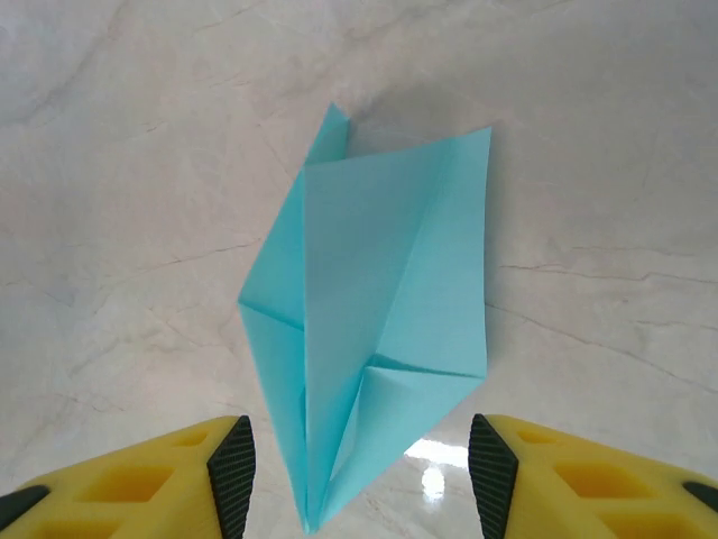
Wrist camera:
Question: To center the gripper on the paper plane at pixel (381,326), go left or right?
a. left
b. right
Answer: b

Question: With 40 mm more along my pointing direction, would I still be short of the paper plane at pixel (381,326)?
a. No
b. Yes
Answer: b

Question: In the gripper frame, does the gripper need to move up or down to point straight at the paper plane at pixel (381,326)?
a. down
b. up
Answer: a

